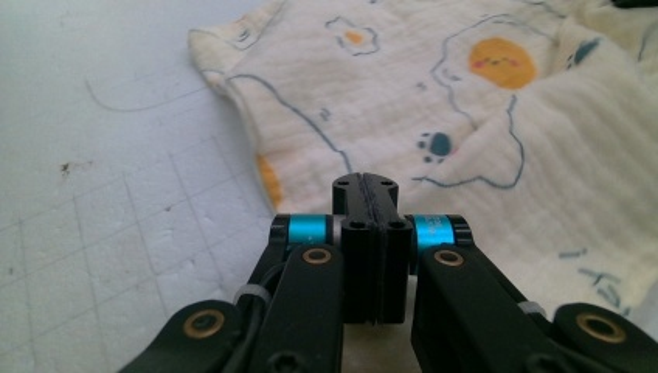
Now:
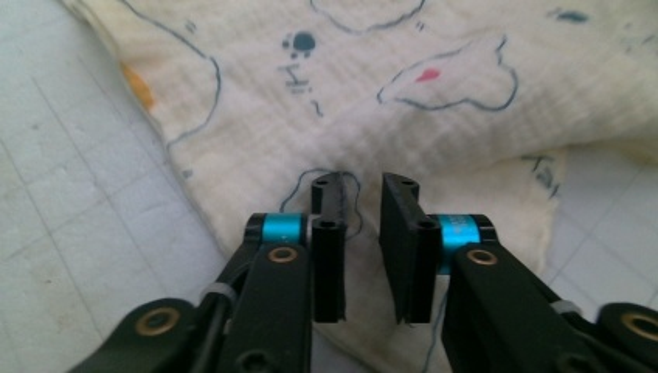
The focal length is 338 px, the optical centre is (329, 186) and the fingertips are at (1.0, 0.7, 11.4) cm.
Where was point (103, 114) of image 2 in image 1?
[232, 203]
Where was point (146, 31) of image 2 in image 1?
[287, 121]
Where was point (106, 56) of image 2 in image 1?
[242, 140]
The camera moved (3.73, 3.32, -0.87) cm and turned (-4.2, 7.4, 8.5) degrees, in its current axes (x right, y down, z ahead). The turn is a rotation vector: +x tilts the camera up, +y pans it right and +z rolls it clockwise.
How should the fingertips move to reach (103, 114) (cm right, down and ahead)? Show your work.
In image 1: (232, 203)
Lens distortion: small
Without the rotation = (232, 203) rotated by (4.2, -7.4, -8.5) degrees = (185, 197)
Shift in y = 197 - 114 = 83 px
Pixels from centre = 197 - 186 = 11 px
Depth = (focal length * move down - pixels from centre * move ahead) / shift = (338 * 3.32 - 11 * (-0.87)) / 83 = (1122.16 - (-9.57)) / 83 = 1131.73 / 83 = 13.6 cm
Right of the camera = (x - centre x) * depth / focal length = (103 - 329) * 13.6 / 338 = -9.1 cm
Down from the camera = (y - centre y) * depth / focal length = (114 - 186) * 13.6 / 338 = -2.9 cm
Offset = (right, down, depth) - fingertips = (-9.1, -2.9, 13.6) - (1.0, 0.7, 11.4) = (-10.1, -3.6, 2.2) cm
Between the fingers? no
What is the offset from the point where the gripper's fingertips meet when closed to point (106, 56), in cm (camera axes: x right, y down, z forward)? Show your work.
In image 1: (242, 140)
Lens distortion: small
Without the rotation = (242, 140) rotated by (4.2, -7.4, -8.5) degrees = (184, 129)
Shift in x = 184 - 106 = 78 px
Pixels from centre = 184 - 329 = -145 px
Depth = (focal length * move right - pixels from centre * move ahead) / shift = (338 * 3.73 - (-145) * (-0.87)) / 78 = (1260.74 - 126.15) / 78 = 1134.59 / 78 = 14.5 cm
Right of the camera = (x - centre x) * depth / focal length = (106 - 329) * 14.5 / 338 = -9.6 cm
Down from the camera = (y - centre y) * depth / focal length = (56 - 186) * 14.5 / 338 = -5.6 cm
Offset = (right, down, depth) - fingertips = (-9.6, -5.6, 14.5) - (1.0, 0.7, 11.4) = (-10.6, -6.3, 3.1) cm
Between the fingers? no
